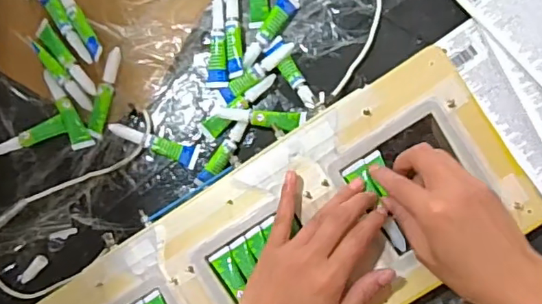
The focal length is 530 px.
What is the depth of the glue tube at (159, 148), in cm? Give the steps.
Edge pixels: (108, 129), (198, 156)
Physical size ≈ 8.5 cm
Size in pixels = √((198 − 108)² + (156 − 129)²) = 94 px
Distance = focal length × physical size ÷ size in pixels = 530 × 8.5 ÷ 94 = 47.9 cm
